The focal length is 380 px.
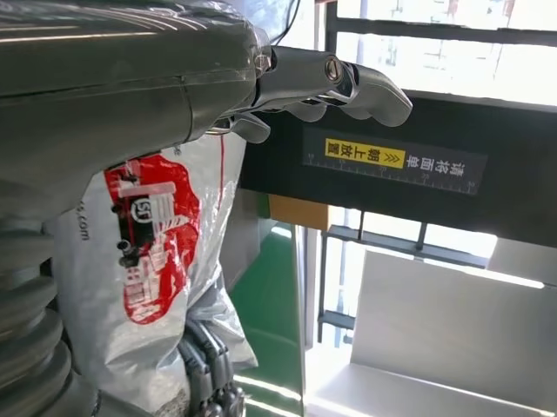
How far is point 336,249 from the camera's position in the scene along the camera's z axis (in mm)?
2032

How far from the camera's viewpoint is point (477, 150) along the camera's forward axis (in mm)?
307

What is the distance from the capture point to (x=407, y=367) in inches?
83.04

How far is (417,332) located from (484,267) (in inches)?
20.22

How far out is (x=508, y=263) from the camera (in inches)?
70.90

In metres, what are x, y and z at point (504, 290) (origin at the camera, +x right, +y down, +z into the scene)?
(1.156, 0.422, 1.822)

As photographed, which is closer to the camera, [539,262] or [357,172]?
[357,172]

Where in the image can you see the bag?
[156,261]

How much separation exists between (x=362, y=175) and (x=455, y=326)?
6.357ft

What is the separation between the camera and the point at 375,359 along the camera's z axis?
2147 mm

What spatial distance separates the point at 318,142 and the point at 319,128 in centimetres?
1.5

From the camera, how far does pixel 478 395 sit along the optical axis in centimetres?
206.5

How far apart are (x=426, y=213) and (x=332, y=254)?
1719 mm

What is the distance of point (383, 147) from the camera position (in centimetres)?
33.9

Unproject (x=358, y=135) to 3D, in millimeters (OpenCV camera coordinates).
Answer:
(74, -67, 344)

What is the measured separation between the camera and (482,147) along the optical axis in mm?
305

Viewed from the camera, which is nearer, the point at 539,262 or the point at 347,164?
the point at 347,164

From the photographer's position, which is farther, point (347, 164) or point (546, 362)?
point (546, 362)
